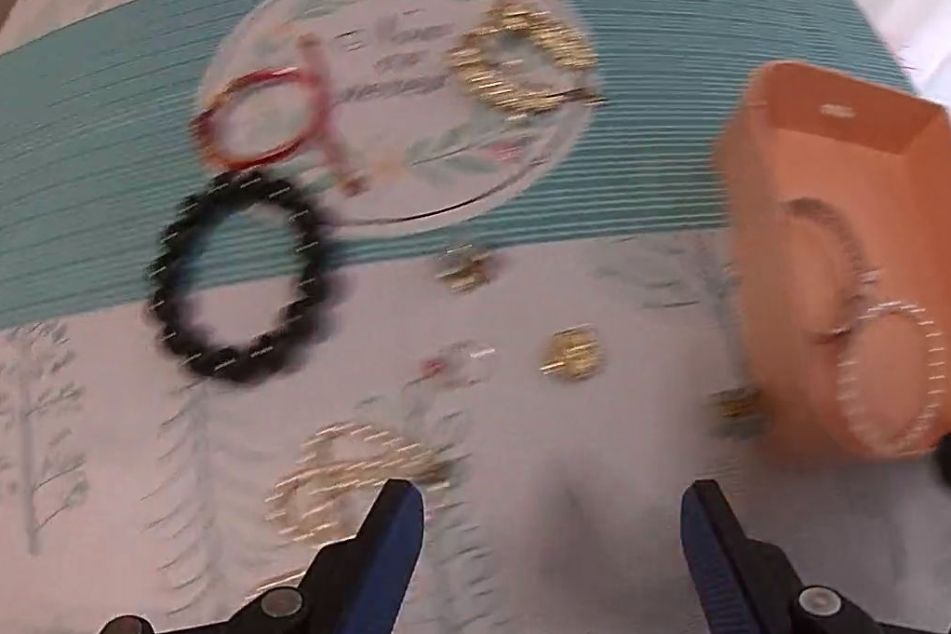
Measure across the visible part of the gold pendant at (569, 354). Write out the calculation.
Actual size ≈ 2.3 cm
Endpoints: (542, 354), (604, 354)
Size in the image = 604 - 542 = 62 px
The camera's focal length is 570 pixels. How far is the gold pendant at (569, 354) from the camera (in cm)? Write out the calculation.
Depth = focal length × actual size / size in the image = 570 × 2.3 / 62 = 21.1 cm
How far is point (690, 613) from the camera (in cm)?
18.9
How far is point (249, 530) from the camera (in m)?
0.18
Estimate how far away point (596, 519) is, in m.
0.20
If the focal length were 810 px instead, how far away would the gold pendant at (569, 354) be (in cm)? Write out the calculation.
Depth = focal length × actual size / size in the image = 810 × 2.3 / 62 = 30.0 cm
